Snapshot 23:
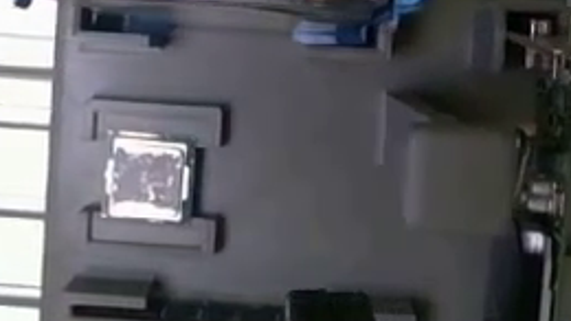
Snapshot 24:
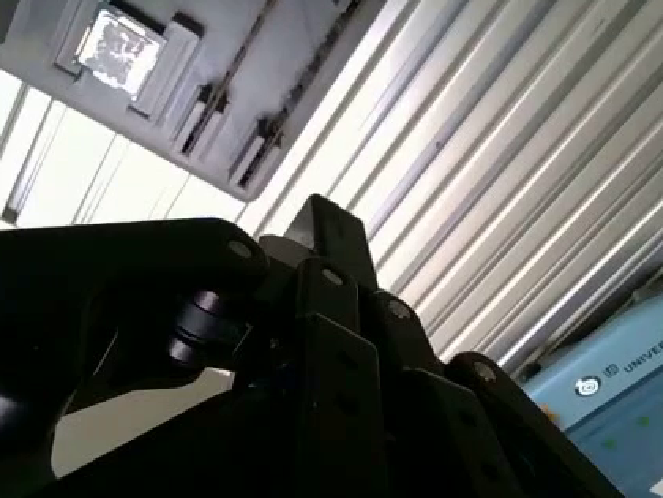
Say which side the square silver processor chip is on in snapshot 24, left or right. Left.
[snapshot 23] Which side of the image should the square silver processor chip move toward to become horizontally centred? Right.
